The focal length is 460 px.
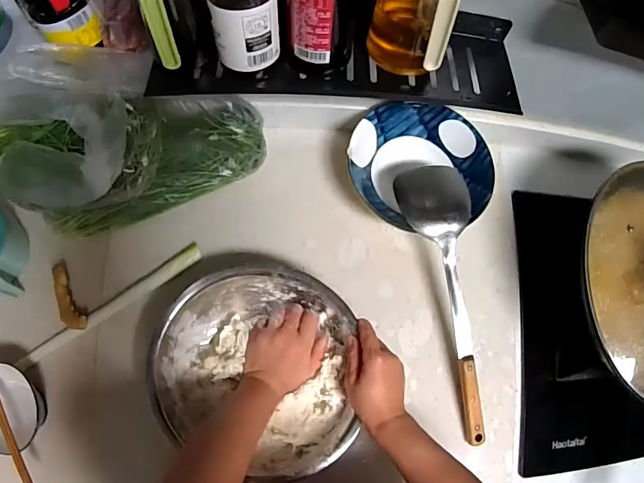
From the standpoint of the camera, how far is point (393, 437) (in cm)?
46.4

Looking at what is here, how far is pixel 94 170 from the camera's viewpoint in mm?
446

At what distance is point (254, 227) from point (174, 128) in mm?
179

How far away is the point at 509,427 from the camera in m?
0.58

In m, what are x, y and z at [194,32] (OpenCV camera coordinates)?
(-0.126, -0.213, 0.420)

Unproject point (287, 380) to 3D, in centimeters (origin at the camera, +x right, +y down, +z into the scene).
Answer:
(-4.1, 16.8, 54.0)

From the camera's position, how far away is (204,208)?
25.21 inches

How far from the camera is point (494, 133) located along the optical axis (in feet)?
2.25

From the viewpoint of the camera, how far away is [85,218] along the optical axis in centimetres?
60.1

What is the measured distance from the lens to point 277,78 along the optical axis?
470 mm

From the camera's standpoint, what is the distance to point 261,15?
14.67 inches

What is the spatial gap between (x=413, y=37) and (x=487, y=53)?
0.11m

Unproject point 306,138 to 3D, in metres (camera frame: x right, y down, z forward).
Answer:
(-0.023, -0.153, 0.674)

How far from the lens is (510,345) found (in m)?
0.62

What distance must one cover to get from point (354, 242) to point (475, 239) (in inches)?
7.34

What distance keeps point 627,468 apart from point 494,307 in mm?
380

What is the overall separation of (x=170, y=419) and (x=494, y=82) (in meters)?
0.54
